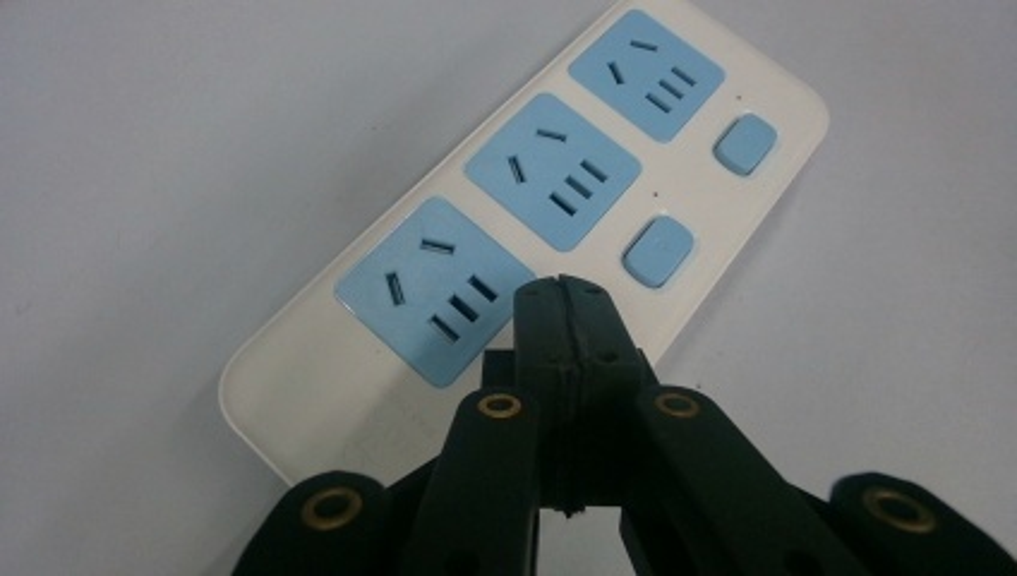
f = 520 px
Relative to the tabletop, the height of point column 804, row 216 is 0 cm.
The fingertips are 3 cm off the tabletop.
